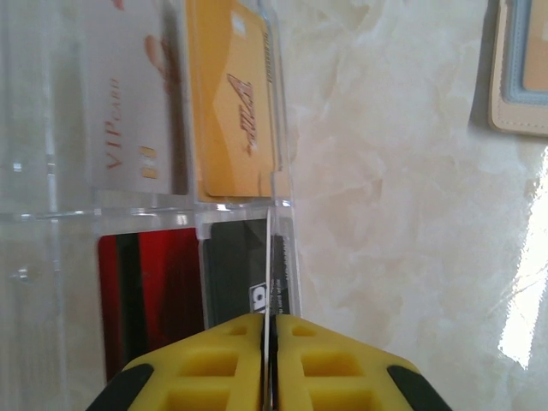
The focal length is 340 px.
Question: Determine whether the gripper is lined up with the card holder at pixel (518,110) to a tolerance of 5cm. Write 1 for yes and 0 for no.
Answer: 0

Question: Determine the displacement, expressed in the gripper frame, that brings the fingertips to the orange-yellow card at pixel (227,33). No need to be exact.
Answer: 2cm left, 8cm up, 9cm forward

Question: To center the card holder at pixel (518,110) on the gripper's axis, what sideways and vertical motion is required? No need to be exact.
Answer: 11cm right, 5cm up

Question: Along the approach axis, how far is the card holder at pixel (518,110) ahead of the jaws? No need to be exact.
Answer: roughly 9cm

